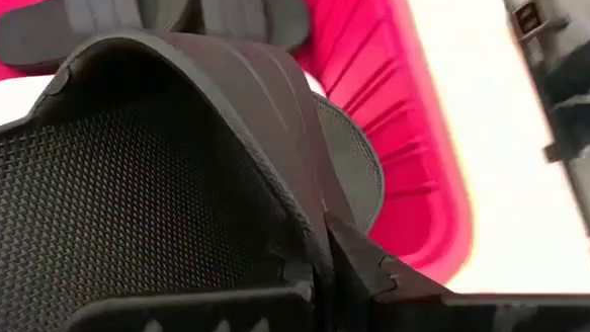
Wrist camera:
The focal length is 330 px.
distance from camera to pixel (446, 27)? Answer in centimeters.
47.3 cm.
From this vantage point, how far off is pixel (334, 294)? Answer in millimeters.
82 mm.
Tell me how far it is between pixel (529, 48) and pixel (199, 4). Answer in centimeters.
46.8 cm.
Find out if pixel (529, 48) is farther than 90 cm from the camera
No.
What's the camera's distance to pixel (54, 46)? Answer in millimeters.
348 mm.
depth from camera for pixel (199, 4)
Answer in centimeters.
35.1 cm.
